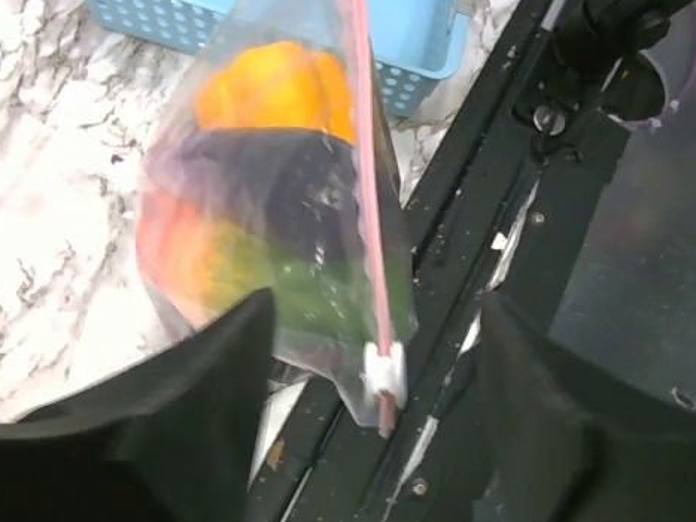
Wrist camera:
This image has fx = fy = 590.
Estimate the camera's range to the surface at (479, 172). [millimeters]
Roughly 505mm.

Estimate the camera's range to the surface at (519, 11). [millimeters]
Roughly 555mm.

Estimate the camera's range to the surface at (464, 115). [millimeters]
Roughly 517mm.

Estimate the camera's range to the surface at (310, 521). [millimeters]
Roughly 417mm.

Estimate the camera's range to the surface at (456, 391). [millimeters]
Roughly 453mm.

